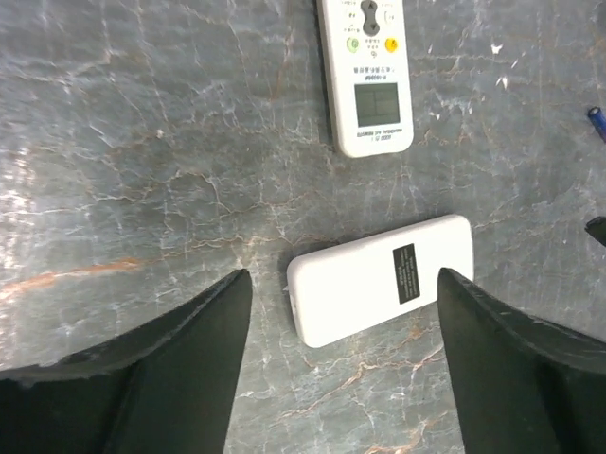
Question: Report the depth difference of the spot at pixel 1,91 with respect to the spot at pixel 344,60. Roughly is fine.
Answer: -34 mm.

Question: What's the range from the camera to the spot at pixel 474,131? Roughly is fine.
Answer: 286 mm.

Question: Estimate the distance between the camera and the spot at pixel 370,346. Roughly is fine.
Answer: 271 mm.

